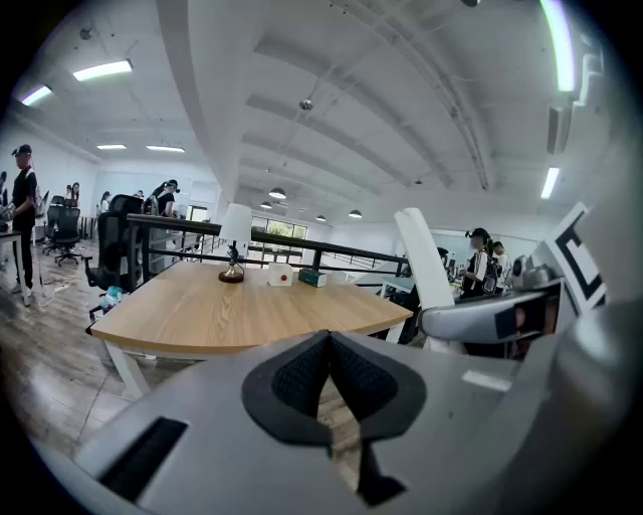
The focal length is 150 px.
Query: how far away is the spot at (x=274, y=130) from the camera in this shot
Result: About 3.01 meters
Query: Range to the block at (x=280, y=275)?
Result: About 0.78 meters
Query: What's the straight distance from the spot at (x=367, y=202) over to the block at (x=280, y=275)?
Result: About 6.22 meters
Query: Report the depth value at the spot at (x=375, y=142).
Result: About 3.06 meters
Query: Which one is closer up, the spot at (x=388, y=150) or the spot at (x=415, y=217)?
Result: The spot at (x=415, y=217)
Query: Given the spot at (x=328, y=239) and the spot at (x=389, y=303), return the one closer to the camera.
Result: The spot at (x=389, y=303)
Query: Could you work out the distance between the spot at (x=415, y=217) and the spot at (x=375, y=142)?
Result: About 4.16 meters
